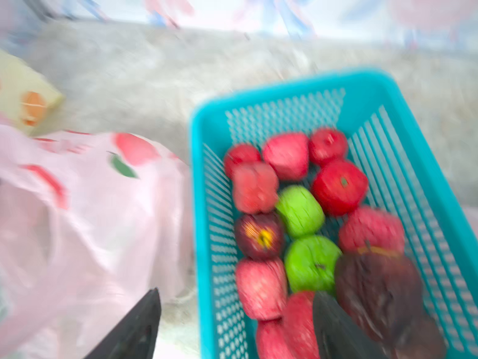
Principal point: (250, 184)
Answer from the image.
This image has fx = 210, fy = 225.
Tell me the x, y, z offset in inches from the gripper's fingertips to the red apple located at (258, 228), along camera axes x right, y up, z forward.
[0.8, 0.1, 5.8]

